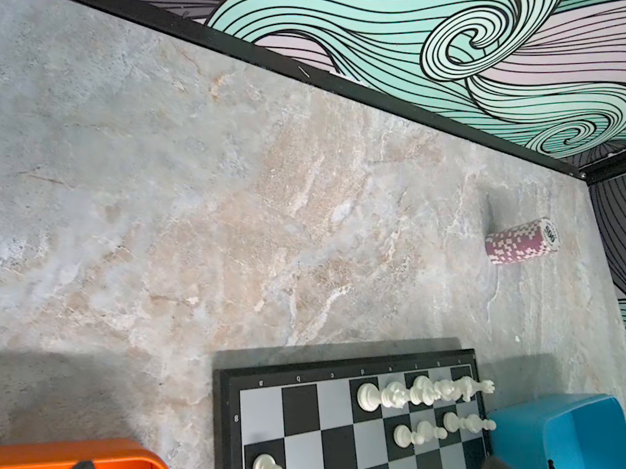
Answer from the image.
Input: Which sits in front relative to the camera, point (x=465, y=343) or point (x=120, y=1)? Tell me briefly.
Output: The nearer to the camera, of point (x=465, y=343) and point (x=120, y=1), is point (x=120, y=1).
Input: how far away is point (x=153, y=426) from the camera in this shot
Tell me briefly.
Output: The z-distance from the camera to point (x=153, y=426) is 24.5 cm.
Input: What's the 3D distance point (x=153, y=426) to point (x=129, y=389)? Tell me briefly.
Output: The direct distance between point (x=153, y=426) and point (x=129, y=389) works out to 2.8 cm.
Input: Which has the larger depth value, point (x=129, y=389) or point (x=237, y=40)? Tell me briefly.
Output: Of the pair point (x=129, y=389) and point (x=237, y=40), the one farther out is point (x=237, y=40).
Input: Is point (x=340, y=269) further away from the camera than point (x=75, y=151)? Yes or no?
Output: Yes.
